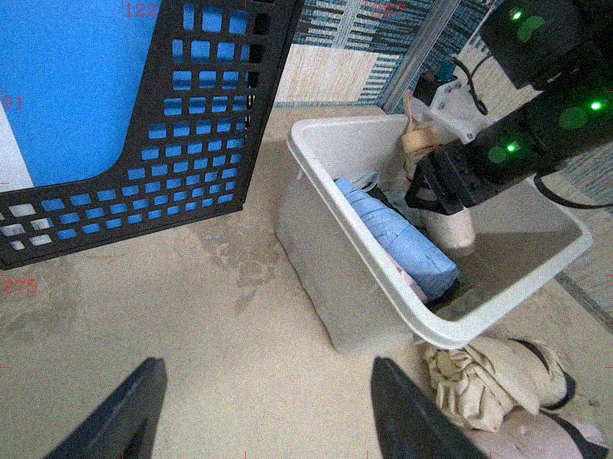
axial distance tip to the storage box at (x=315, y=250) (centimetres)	16.6
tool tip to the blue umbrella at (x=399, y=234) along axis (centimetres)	18.4
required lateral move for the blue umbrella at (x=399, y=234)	right
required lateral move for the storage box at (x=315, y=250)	right
